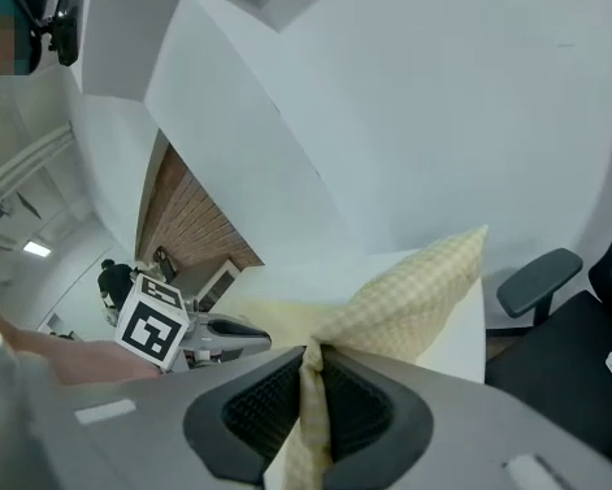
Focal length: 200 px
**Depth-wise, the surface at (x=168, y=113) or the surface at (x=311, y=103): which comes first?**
surface at (x=311, y=103)

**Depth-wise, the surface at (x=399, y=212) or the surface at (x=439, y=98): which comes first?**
surface at (x=439, y=98)

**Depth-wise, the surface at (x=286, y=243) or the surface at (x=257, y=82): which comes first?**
surface at (x=257, y=82)

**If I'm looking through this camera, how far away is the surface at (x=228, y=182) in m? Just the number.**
0.513

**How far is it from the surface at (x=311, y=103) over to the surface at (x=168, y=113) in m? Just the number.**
0.417

